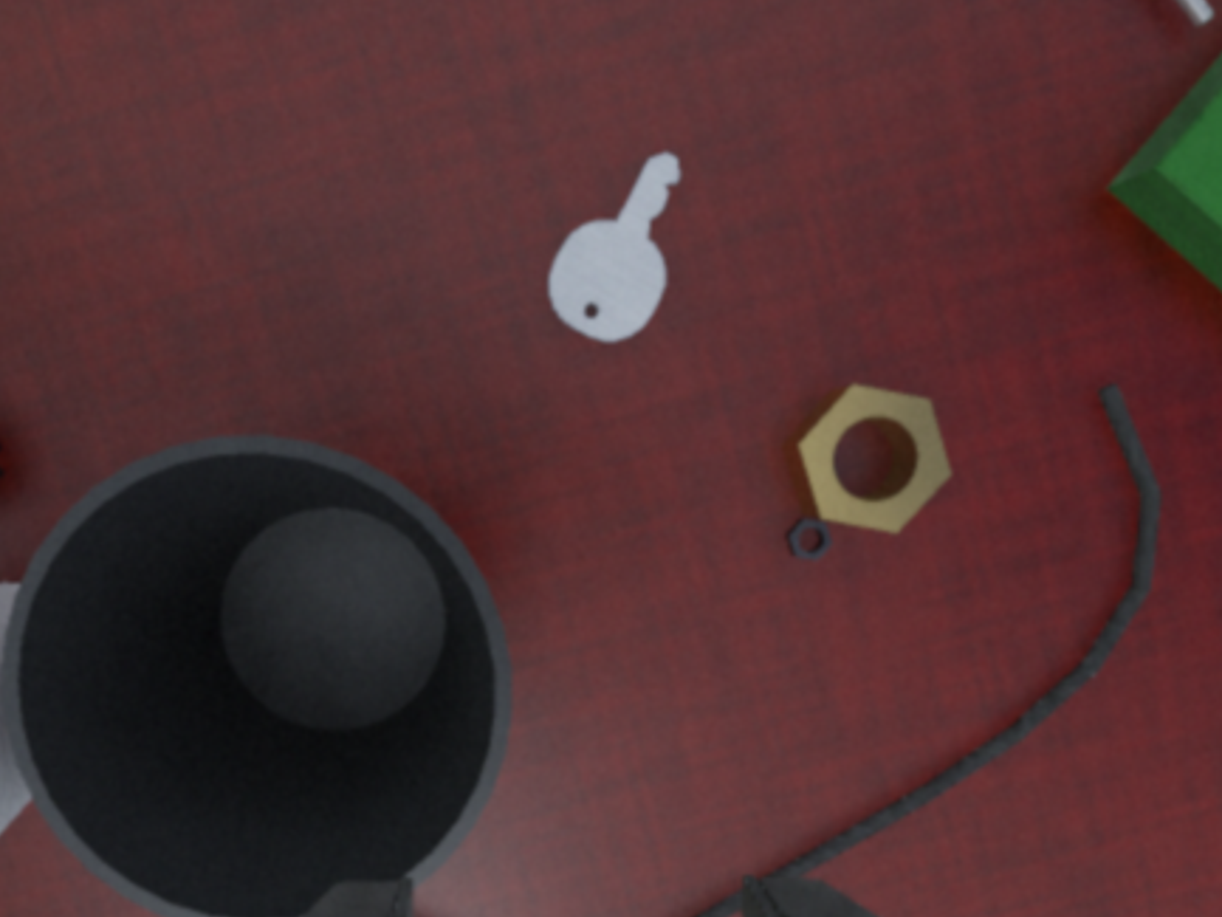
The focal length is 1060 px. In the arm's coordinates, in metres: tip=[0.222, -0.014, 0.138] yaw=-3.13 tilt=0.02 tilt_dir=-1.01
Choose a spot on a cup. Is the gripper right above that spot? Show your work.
Cup: pixel (255, 681)
Spot straight below the gripper: (536, 659)
Gap right in the picture ≈ -0.073 m
Gap up in the picture ≈ -0.004 m
Picture right, in the arm's axes = (cos(yaw), sin(yaw)) = (cos(-3.13), sin(-3.13)) = (-1.000, -0.012)
Picture up, in the arm's axes = (-sin(yaw), cos(yaw)) = (0.012, -1.000)
Move = gap right * picture right + gap up * picture up = -0.073 * (-1.000, -0.012) + (-0.004) * (0.012, -1.000) = (0.073, 0.005) m
Target = tip + move = (0.222, -0.014) + (0.073, 0.005) = (0.295, -0.009) m
Distance to move = sqrt(0.073^2 + 0.005^2) = 0.073 m
Lined up (within 0.02 m)? 0.073 >= 0.02, so no
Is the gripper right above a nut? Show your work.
Nut: pixel (822, 540)
Spot straight below the gripper: (536, 659)
Gap right in the picture ≈ 0.072 m
Gap up in the picture ≈ 0.031 m
Picture right, in the arm's axes = (cos(yaw), sin(yaw)) = (cos(-3.13), sin(-3.13)) = (-1.000, -0.012)
Picture up, in the arm's axes = (-sin(yaw), cos(yaw)) = (0.012, -1.000)
Move = gap right * picture right + gap up * picture up = 0.072 * (-1.000, -0.012) + 0.031 * (0.012, -1.000) = (-0.072, -0.032) m
Target = tip + move = (0.222, -0.014) + (-0.072, -0.032) = (0.150, -0.046) m
Distance to move = sqrt((-0.072)^2 + (-0.032)^2) = 0.079 m
Lined up (within 0.02 m)? 0.079 >= 0.02, so no
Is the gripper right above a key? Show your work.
Key: pixel (616, 263)
Spot straight below the gripper: (536, 659)
Gap right in the picture ≈ 0.020 m
Gap up in the picture ≈ 0.100 m
Picture right, in the arm's axes = (cos(yaw), sin(yaw)) = (cos(-3.13), sin(-3.13)) = (-1.000, -0.012)
Picture up, in the arm's axes = (-sin(yaw), cos(yaw)) = (0.012, -1.000)
Move = gap right * picture right + gap up * picture up = 0.020 * (-1.000, -0.012) + 0.100 * (0.012, -1.000) = (-0.019, -0.100) m
Target = tip + move = (0.222, -0.014) + (-0.019, -0.100) = (0.203, -0.114) m
Distance to move = sqrt((-0.019)^2 + (-0.100)^2) = 0.102 m
Lined up (within 0.02 m)? 0.102 >= 0.02, so no
